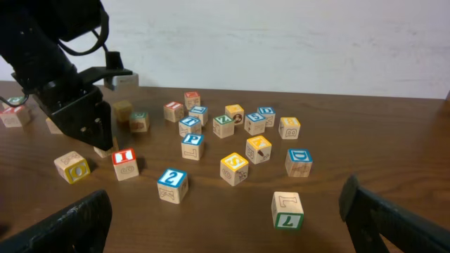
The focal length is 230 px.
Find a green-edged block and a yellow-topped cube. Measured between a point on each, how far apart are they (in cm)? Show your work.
Green-edged block: at (290, 220), depth ≈ 25.6 cm
Yellow-topped cube: at (233, 164), depth ≈ 31.2 cm
Gap across the image ≈ 8.1 cm
Depth gap = 31.2 - 25.6 = 5.6 cm
Straight-line distance = √(gap across the image² + depth gap²) = √(8.1² + 5.6²) = 9.8 cm
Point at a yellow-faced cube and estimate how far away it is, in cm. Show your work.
Pixel: (71, 164)
Edge pixels: (66, 154), (78, 179)
Span in the image = √((78 - 66)² + (179 - 154)²) = 28 px
True span ≈ 4.0 cm
Distance from the camera = focal length × true span / span in the image = 230 × 4.0 / 28 = 32.9 cm
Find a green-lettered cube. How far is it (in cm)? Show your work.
Pixel: (286, 204)
Edge pixels: (287, 192), (287, 229)
Span in the image = 229 - 192 = 37 px
True span ≈ 4.2 cm
Distance from the camera = focal length × true span / span in the image = 230 × 4.2 / 37 = 26.1 cm
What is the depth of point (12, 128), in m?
0.443
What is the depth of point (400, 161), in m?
0.367
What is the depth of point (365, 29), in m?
0.508
